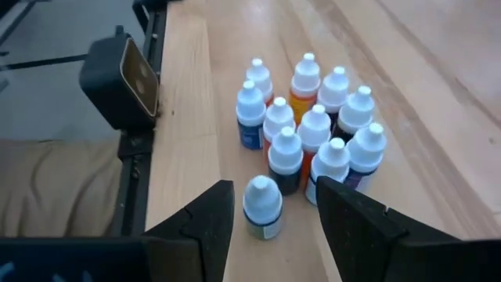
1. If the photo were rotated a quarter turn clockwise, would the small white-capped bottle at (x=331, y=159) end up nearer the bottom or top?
bottom
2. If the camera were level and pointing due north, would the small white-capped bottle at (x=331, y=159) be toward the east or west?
east
